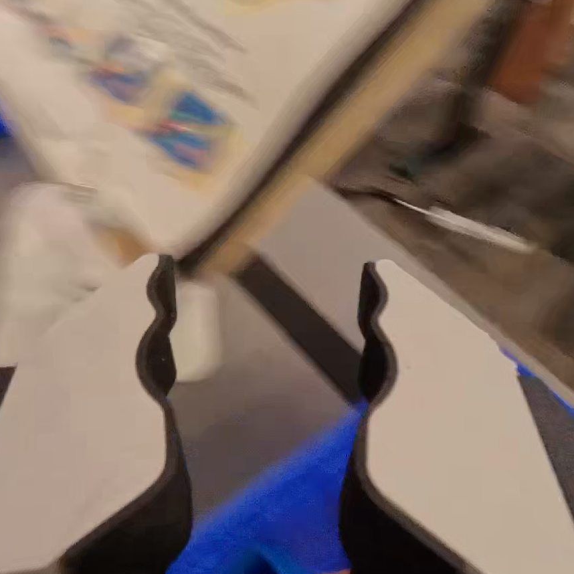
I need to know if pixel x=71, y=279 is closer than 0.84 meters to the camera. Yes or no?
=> yes
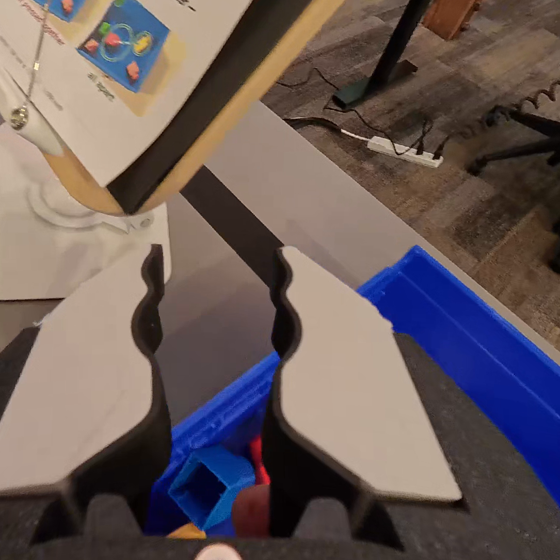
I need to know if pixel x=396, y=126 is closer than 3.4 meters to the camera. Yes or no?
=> yes
